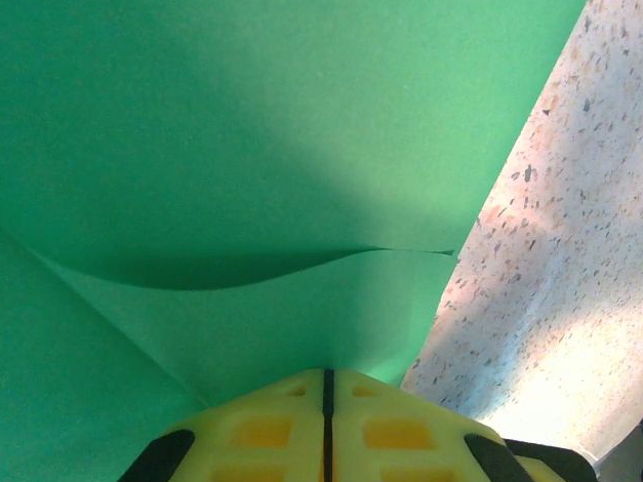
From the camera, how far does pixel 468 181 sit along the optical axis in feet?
0.305

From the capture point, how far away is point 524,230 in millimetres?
119

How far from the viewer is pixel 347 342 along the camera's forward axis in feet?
0.299

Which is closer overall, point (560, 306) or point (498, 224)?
point (498, 224)

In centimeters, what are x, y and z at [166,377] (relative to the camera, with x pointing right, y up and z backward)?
(-2.7, -2.4, -6.9)

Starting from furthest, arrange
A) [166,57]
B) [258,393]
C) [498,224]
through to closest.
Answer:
[498,224], [258,393], [166,57]

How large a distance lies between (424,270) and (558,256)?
0.244 feet

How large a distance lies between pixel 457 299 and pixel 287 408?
0.063 m

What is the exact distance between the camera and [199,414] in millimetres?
69

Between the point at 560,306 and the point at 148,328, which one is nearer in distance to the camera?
the point at 148,328

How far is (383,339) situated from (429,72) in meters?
0.061

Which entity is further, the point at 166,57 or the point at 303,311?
the point at 303,311

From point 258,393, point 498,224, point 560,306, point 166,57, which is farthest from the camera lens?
point 560,306

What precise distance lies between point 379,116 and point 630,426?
0.601 metres

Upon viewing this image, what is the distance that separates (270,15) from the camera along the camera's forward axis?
0.184ft

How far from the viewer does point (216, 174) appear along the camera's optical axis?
6.1cm

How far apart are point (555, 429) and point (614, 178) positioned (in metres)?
0.193

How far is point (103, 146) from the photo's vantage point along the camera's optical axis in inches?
2.00

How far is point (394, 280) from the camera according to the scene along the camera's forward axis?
0.092 metres

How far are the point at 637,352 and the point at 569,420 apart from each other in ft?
0.296

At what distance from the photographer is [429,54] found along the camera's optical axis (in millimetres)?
72

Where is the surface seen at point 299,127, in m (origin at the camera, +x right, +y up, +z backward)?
(-0.004, 0.018, -0.065)

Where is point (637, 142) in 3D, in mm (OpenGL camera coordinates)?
(111, 35, -138)
